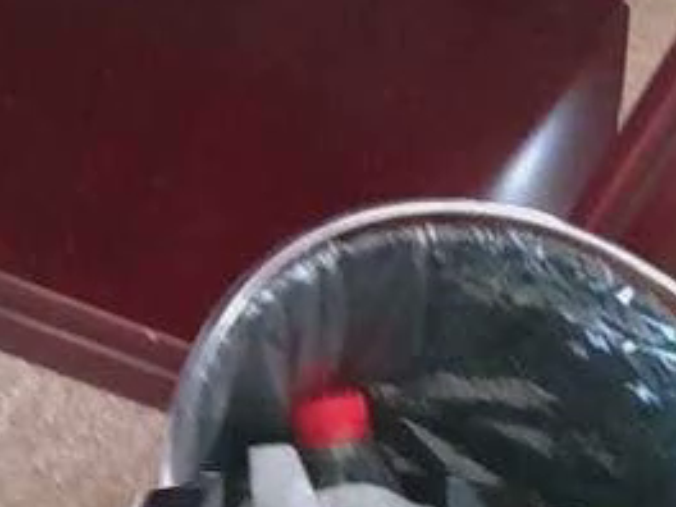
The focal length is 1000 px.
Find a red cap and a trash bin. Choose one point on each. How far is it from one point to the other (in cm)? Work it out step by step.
Red cap: pixel (334, 416), depth: about 43.0 cm
Trash bin: pixel (533, 364), depth: about 41.3 cm
Difference across the image: about 8.5 cm
Depth difference = 43.0 - 41.3 = 1.7 cm
Distance = sqrt(difference across the image^2 + depth difference^2) = sqrt(8.5^2 + 1.7^2) = 8.7 cm
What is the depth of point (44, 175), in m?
0.559
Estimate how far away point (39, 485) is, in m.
0.539
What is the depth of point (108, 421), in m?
0.570
